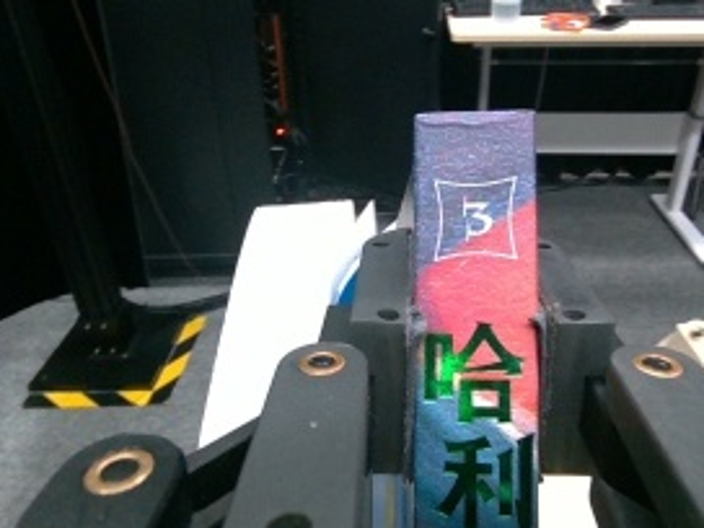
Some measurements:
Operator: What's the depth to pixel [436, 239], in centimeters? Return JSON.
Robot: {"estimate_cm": 8.6}
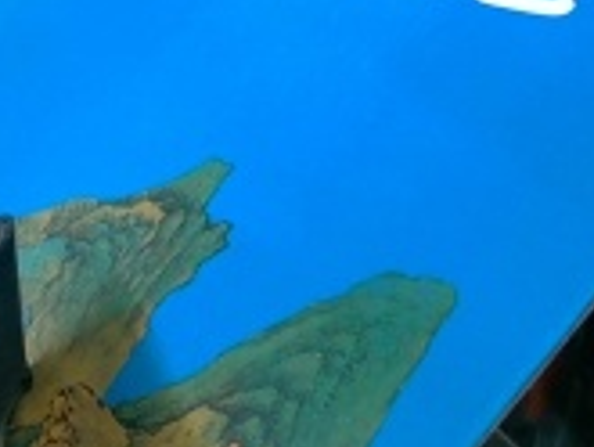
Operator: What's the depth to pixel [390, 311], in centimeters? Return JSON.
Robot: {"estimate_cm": 8.3}
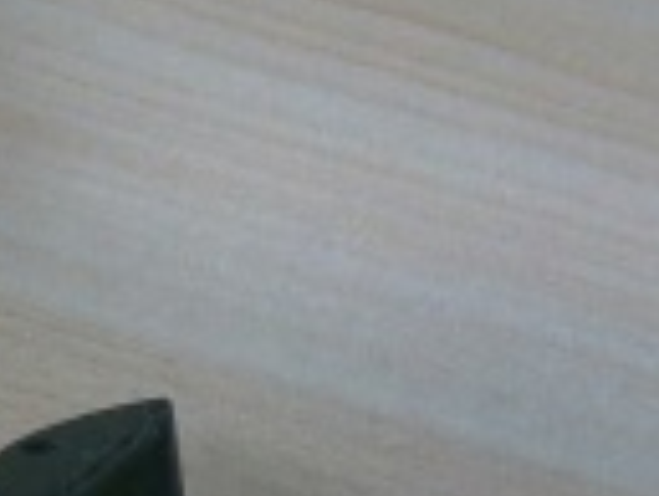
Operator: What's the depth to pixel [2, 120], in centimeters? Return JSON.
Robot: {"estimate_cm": 14.1}
